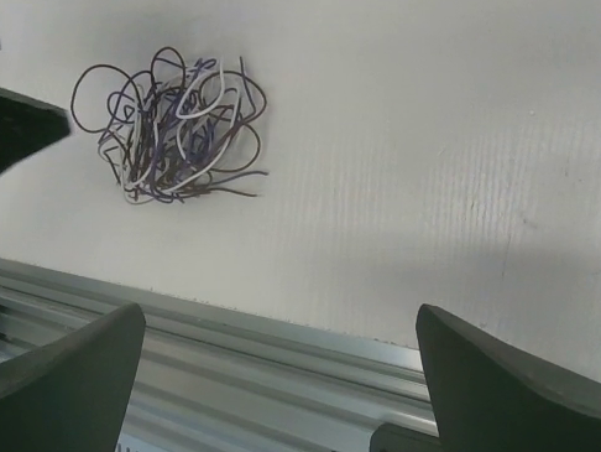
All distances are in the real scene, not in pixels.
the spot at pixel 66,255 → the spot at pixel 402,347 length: 12.4 inches
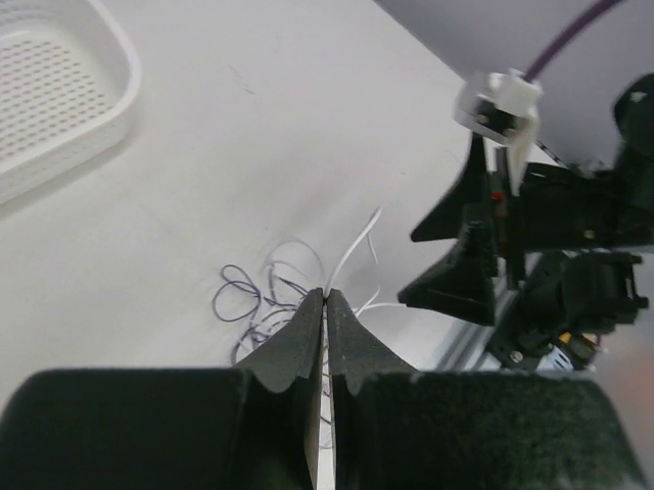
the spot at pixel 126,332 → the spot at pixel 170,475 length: 17.6 inches
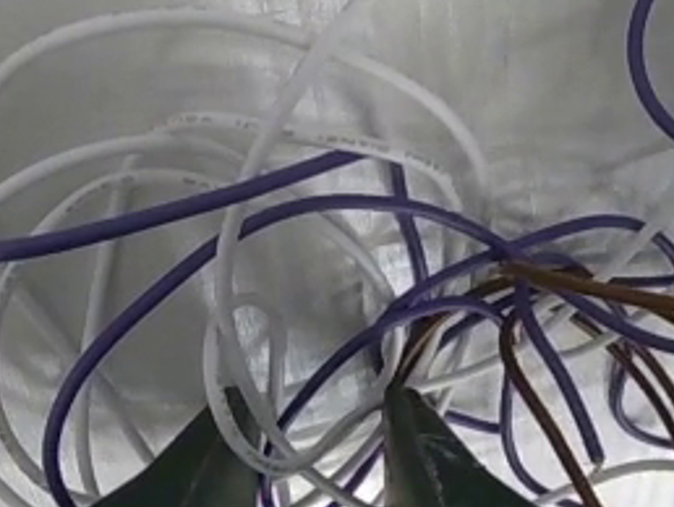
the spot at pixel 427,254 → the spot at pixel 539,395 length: 1.6 inches
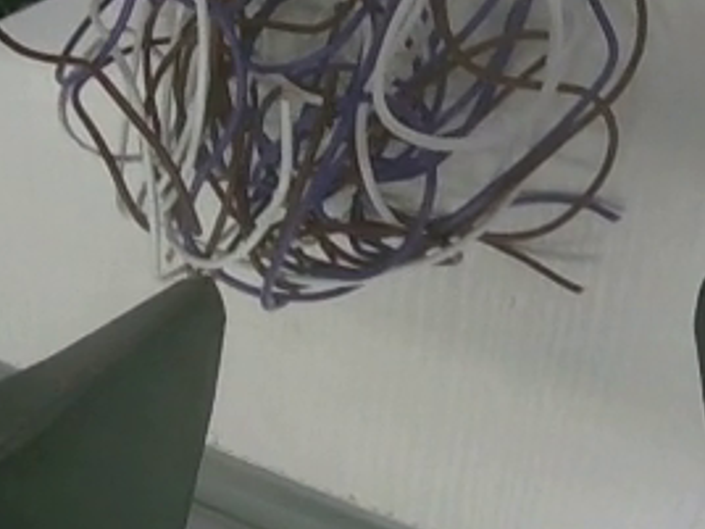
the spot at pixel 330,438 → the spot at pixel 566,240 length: 3.6 inches
